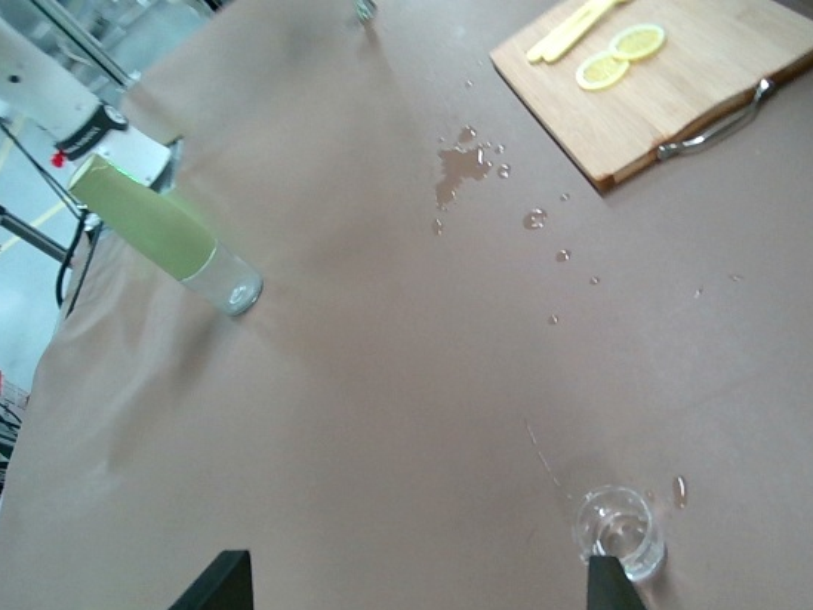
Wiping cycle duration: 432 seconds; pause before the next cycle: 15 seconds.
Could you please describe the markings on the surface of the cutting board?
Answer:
Light wood grain
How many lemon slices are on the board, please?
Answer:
Two slices
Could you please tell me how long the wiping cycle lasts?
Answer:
432 seconds
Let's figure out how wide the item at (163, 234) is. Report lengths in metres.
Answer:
0.068 m
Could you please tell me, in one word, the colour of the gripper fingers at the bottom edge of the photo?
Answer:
Black
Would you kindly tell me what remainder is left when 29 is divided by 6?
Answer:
A remainder of 5
